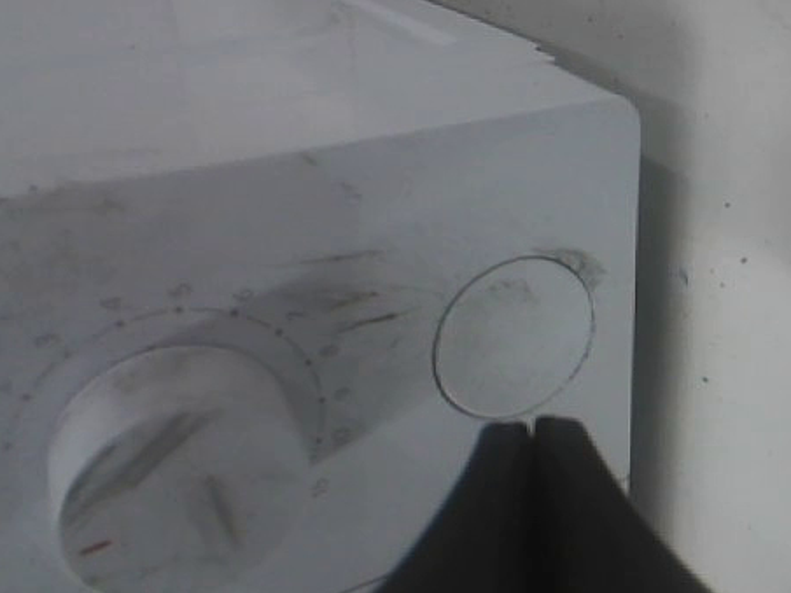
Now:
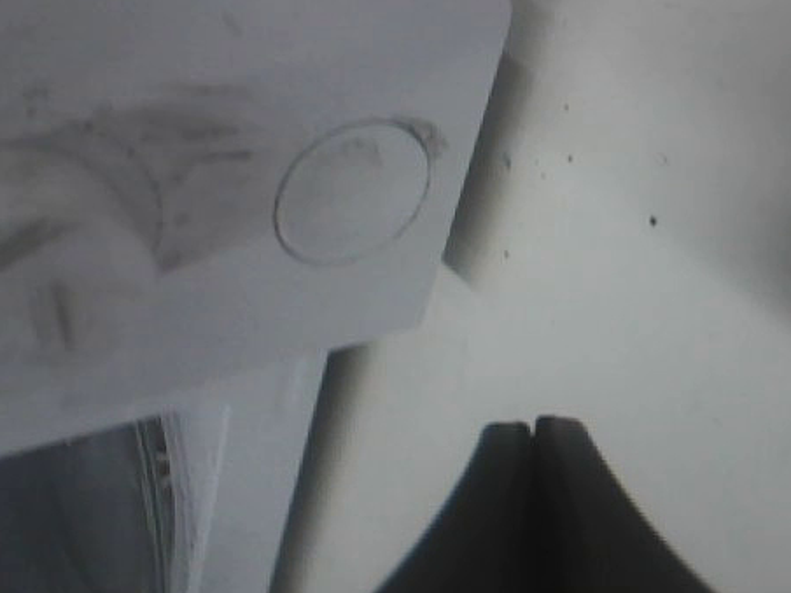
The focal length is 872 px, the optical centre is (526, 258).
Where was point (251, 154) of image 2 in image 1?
[396, 315]
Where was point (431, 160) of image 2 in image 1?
[590, 288]
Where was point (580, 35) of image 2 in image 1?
[724, 126]
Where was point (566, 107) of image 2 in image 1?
[727, 204]
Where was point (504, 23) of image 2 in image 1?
[637, 132]
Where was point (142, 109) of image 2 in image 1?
[280, 289]
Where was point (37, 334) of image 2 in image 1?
[203, 529]
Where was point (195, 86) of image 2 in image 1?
[327, 257]
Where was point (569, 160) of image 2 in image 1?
[744, 260]
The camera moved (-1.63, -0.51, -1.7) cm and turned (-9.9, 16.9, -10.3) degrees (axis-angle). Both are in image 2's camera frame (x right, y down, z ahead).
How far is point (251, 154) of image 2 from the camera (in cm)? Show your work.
Same point in image 1: (396, 315)
Lens distortion: small
Without the rotation = (396, 315) rotated by (9.9, -16.9, 10.3) degrees = (116, 110)
Parallax in x = 116 - 251 = -135 px
Pixels from centre = 116 - 526 = -410 px
Depth = (focal length * move right - pixels from centre * move ahead) / parallax = (872 * (-1.63) - (-410) * (-1.7)) / (-135) = (-1421.36 - 697) / (-135) = -2118.36 / (-135) = 15.7 cm
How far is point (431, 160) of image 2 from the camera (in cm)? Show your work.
Same point in image 1: (590, 288)
Lens distortion: small
Without the rotation = (590, 288) rotated by (9.9, -16.9, 10.3) degrees = (337, 123)
Parallax in x = 337 - 431 = -94 px
Pixels from centre = 337 - 526 = -189 px
Depth = (focal length * move right - pixels from centre * move ahead) / parallax = (872 * (-1.63) - (-189) * (-1.7)) / (-94) = (-1421.36 - 321.3) / (-94) = -1742.66 / (-94) = 18.5 cm
